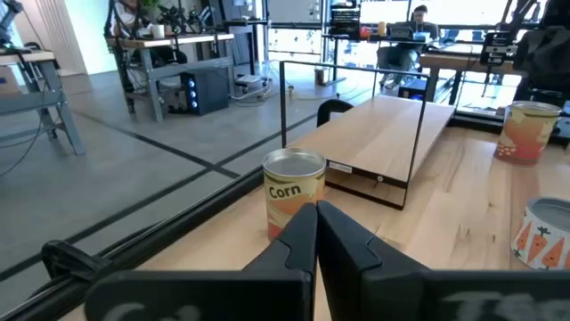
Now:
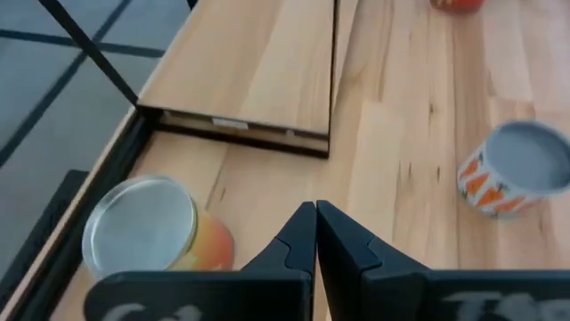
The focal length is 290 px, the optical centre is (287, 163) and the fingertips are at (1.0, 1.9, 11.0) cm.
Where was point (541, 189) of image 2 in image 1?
out of view
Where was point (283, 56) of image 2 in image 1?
[383, 146]
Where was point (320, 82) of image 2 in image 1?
[405, 157]
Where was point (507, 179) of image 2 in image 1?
[546, 223]
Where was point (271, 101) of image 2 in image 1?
[370, 161]
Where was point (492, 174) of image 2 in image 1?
[533, 221]
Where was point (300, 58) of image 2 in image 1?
[394, 148]
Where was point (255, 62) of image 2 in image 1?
[363, 145]
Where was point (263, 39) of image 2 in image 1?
[371, 137]
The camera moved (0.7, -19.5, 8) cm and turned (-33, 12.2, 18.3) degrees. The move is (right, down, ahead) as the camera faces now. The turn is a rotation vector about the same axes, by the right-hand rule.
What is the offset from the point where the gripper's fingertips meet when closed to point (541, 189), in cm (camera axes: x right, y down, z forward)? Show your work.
Same point in image 1: out of view, so can't triangulate
Depth ≈ 20.7 cm
Right of the camera ≈ 18.4 cm
Down from the camera ≈ 1.9 cm
From the fingertips = (right, down, depth) - fingertips = (18.4, 1.9, 20.7) - (1.0, 1.9, 11.0) = (17.4, 0.0, 9.7) cm
Between the fingers? no
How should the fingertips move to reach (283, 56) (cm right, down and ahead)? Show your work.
Same point in image 1: (383, 146)
Lens distortion: small
Corrected for the turn = (383, 146) rotated by (33, -12.2, -18.3) degrees = (290, -71)
Parallax in y = -71 - 56 = -127 px
Pixels from centre = -71 - 163 = -234 px
Depth = (focal length × move down - pixels from centre × move ahead) / parallax = (290 × (-19.5) - (-234) × 8) / (-127) = (-5655 - (-1872)) / (-127) = -3783 / (-127) = 29.8 cm
Right of the camera = (x - centre x) × depth / focal length = (283 - 287) × 29.8 / 290 = -0.4 cm
Down from the camera = (y - centre y) × depth / focal length = (56 - 163) × 29.8 / 290 = -11.0 cm
From the fingertips = (right, down, depth) - fingertips = (-0.4, -11.0, 29.8) - (1.0, 1.9, 11.0) = (-1.4, -12.9, 18.8) cm
Between the fingers? no
